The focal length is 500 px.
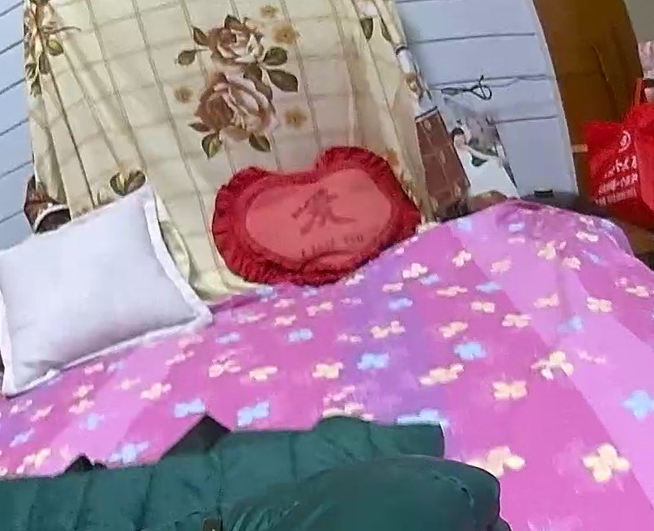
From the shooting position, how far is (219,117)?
1142mm

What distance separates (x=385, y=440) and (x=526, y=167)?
3.881 feet

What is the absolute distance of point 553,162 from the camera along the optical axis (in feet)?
4.293

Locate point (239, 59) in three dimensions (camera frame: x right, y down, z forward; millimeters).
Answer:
(-181, -497, 1102)

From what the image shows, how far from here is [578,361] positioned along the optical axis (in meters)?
0.465

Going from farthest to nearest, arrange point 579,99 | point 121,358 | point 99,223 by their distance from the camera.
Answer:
point 579,99 → point 99,223 → point 121,358

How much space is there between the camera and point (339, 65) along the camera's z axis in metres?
1.130

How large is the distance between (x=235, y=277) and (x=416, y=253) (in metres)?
0.416

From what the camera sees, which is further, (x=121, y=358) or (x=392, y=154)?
(x=392, y=154)

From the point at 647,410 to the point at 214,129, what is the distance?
41.22 inches

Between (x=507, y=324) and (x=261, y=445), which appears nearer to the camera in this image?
(x=261, y=445)

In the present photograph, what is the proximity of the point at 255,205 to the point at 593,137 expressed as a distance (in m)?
0.953

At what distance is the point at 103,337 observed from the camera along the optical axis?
86.0 cm

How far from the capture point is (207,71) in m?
1.101

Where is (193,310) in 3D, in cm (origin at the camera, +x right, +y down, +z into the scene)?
(-25.6, 8.3, 93.5)

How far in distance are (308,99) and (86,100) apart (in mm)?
519

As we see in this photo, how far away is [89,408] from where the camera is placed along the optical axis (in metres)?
0.623

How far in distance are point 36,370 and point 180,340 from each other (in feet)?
0.966

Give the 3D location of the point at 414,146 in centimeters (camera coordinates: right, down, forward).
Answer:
(19.8, -27.6, 110.3)

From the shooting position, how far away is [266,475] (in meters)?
0.299

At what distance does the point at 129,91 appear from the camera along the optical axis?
1.085 meters

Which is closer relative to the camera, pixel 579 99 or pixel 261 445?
pixel 261 445

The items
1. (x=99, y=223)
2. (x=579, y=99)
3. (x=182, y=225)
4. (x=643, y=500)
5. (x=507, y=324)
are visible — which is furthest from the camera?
(x=579, y=99)
